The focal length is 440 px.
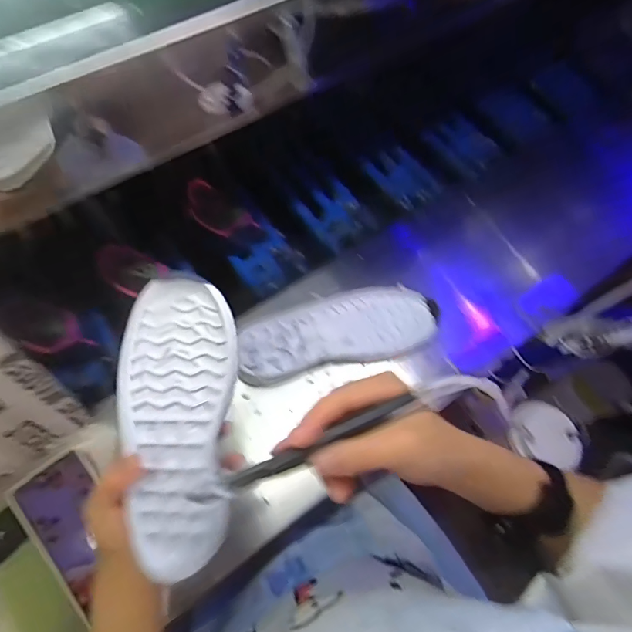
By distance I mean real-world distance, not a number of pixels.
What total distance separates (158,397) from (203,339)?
0.180 feet

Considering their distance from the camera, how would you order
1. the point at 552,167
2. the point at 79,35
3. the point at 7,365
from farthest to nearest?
1. the point at 552,167
2. the point at 7,365
3. the point at 79,35

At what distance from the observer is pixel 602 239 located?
1.355 metres

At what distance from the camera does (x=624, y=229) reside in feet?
4.185

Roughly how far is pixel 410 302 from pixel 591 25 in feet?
2.572

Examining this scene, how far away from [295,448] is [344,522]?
1.198 feet

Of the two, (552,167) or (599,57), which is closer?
(599,57)

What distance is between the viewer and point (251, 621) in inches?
19.25

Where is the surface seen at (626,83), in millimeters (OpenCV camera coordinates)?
(612, -457, 923)

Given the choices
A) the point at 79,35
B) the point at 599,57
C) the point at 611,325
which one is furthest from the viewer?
the point at 599,57

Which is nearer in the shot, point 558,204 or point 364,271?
point 364,271

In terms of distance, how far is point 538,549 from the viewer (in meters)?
0.352

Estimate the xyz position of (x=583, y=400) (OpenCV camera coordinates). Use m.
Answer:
(0.364, 0.115, 0.612)

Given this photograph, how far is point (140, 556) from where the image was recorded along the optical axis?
311 millimetres

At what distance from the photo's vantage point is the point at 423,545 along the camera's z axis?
562 millimetres

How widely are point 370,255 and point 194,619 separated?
541 millimetres

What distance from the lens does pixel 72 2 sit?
29.6 cm

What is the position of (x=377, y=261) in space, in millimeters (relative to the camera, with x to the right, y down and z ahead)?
(91, -81, 669)

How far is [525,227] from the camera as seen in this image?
1.474 meters

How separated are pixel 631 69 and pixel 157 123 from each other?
916mm

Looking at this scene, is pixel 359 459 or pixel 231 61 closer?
pixel 359 459

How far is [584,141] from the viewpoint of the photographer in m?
1.125

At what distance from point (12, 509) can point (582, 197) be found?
144.7 cm
